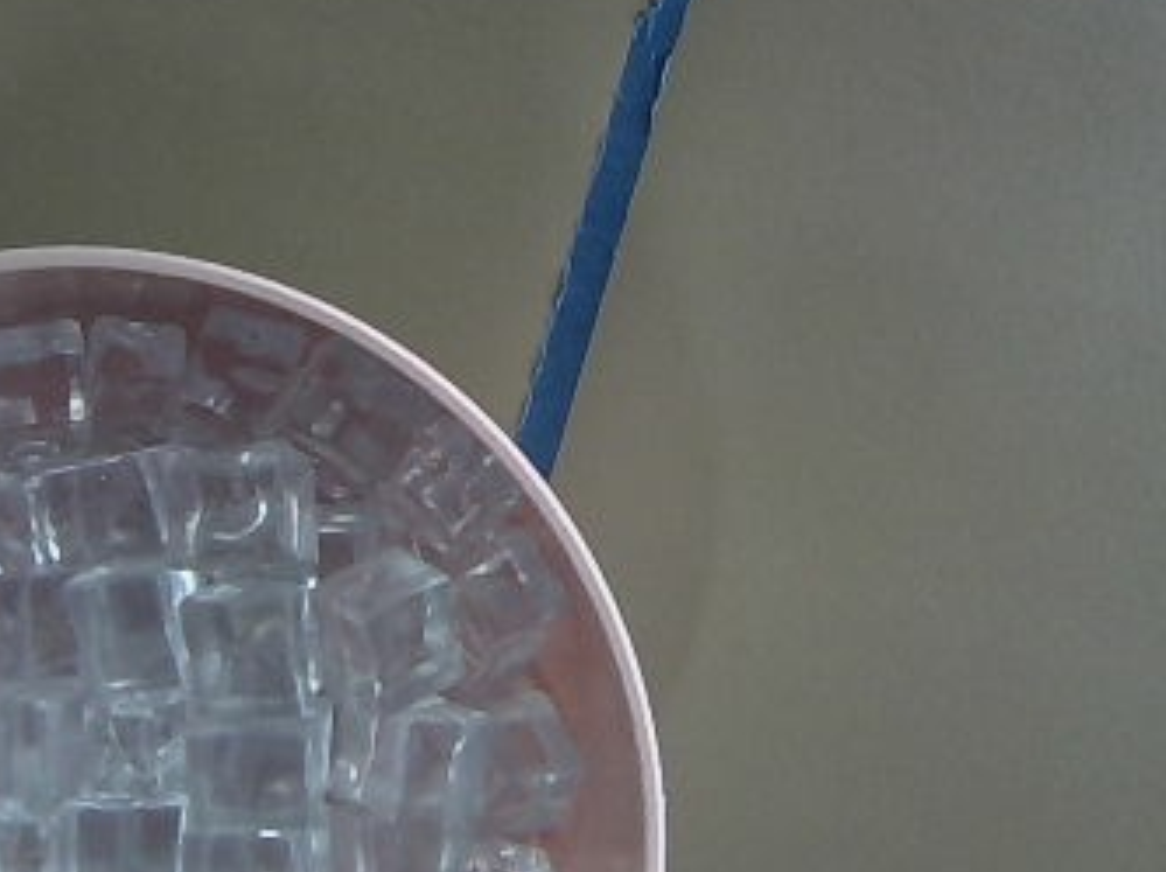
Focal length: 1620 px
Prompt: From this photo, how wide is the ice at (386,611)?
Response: About 2.5 centimeters.

